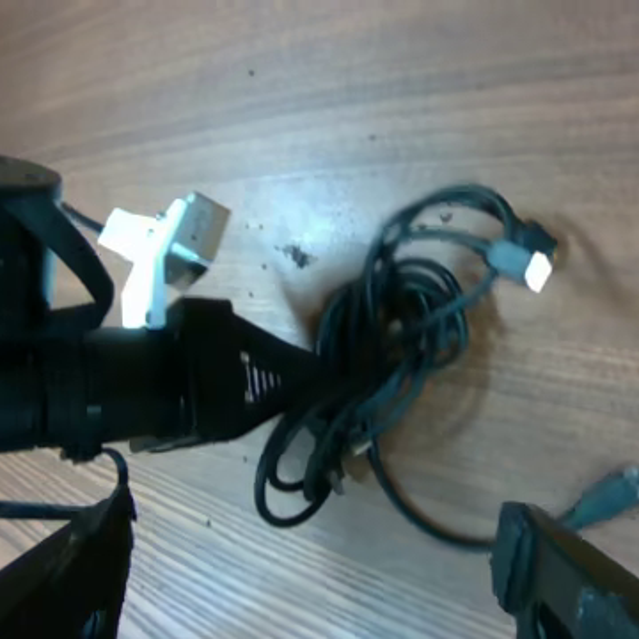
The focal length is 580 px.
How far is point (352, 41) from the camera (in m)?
0.382
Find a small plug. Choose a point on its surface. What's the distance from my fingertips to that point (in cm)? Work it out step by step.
Where the fingertips would meet: at (319, 529), depth ≈ 9.5 cm
Small plug: at (522, 258), depth ≈ 28.4 cm
Forward = object depth - fingertip depth = 28.4 - 9.5 = 18.9 cm
Right of the fingertips ≈ 10.0 cm
Down from the fingertips ≈ -6.4 cm
Straight-line distance = sqrt(forward^2 + right^2 + down^2) = sqrt(18.9^2 + 10.0^2 + (-6.4)^2) = 22.3 cm
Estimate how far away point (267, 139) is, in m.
0.411
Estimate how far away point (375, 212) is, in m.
0.355
